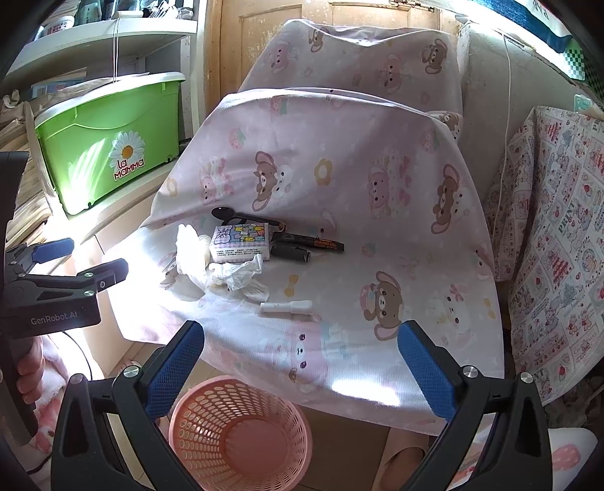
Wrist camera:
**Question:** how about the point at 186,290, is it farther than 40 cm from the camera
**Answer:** No.

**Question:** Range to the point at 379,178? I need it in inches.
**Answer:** About 10.9 in.

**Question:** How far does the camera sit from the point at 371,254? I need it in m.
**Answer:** About 0.313 m.

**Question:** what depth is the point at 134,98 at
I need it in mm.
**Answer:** About 354 mm.

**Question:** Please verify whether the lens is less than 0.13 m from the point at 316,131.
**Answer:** No.

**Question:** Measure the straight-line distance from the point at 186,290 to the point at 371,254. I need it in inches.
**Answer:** About 9.7 in.

